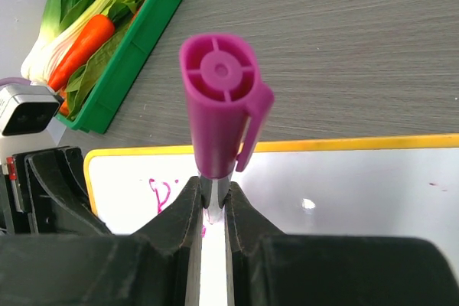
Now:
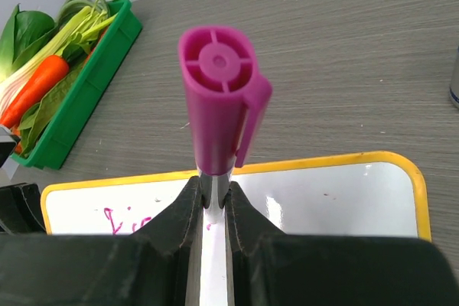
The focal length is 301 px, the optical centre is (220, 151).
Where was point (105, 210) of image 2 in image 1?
[150, 181]
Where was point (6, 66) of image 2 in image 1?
[54, 26]
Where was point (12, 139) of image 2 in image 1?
[55, 100]
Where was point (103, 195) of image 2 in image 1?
[147, 164]
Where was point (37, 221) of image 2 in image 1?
[80, 187]
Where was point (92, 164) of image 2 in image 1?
[136, 129]
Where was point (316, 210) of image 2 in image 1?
[415, 204]
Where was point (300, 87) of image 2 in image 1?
[374, 51]
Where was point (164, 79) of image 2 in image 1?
hidden
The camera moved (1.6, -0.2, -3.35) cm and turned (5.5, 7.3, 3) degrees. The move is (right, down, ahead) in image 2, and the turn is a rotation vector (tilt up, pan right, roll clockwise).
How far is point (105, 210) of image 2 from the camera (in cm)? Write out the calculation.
Same point in image 1: (150, 181)
Lens distortion: small
Without the rotation = (150, 181) rotated by (-5.5, -7.3, -3) degrees = (109, 217)
Parallax in y = 217 − 210 = 7 px, too small to triangulate
Depth by eye ≈ 24.5 cm
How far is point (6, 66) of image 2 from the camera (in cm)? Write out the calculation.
Same point in image 1: (54, 26)
Lens distortion: small
Without the rotation = (54, 26) rotated by (-5.5, -7.3, -3) degrees = (1, 60)
Parallax in y = 60 − 66 = -6 px, too small to triangulate
Depth by eye ≈ 54.5 cm
